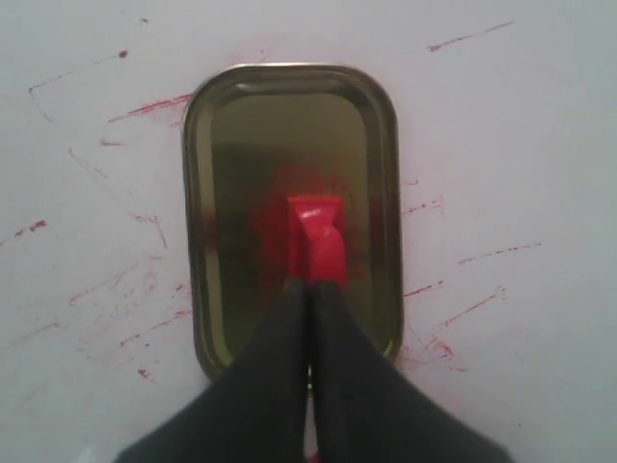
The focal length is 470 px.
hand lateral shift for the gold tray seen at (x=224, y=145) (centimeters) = 3.3 to the left
